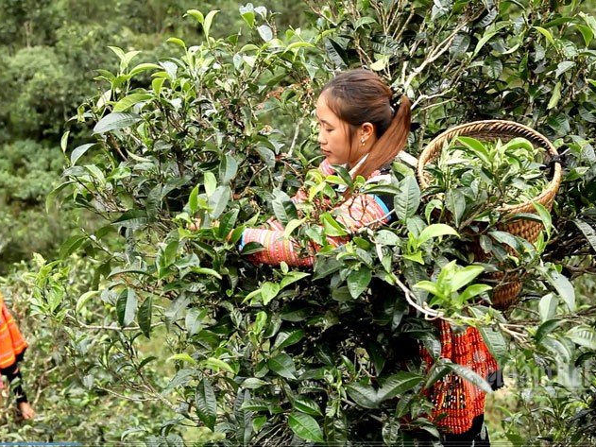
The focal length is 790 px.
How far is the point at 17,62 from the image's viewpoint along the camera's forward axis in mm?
8306

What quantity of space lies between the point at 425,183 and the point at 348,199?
17 centimetres

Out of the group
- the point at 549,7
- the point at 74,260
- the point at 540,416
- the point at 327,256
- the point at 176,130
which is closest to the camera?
the point at 327,256

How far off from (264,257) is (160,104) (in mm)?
390

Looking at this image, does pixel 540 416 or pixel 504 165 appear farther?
pixel 540 416

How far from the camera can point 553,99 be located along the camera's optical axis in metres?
1.92

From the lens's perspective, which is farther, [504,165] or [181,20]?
[181,20]

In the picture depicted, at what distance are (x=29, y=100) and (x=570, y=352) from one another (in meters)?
7.66

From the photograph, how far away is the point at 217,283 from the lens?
4.69ft

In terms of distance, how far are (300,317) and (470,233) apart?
34cm

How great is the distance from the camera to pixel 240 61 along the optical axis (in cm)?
171

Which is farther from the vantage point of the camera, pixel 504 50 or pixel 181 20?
pixel 181 20

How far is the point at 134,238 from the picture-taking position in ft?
5.19

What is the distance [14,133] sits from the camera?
8221 mm

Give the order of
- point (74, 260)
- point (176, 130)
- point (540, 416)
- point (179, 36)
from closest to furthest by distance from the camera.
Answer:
point (176, 130) < point (540, 416) < point (74, 260) < point (179, 36)

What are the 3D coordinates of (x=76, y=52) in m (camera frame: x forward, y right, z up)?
(8.11, -2.30, 1.78)

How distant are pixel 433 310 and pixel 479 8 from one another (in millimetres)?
950

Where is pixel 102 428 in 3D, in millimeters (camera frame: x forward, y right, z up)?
(3504, -878, -921)

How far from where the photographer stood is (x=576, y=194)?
1714mm

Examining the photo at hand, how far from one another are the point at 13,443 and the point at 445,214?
249 centimetres

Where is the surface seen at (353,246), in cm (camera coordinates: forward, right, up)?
(131, 9, -4)

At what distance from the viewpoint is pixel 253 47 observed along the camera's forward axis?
69.0 inches

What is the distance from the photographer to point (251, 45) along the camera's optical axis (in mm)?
1758
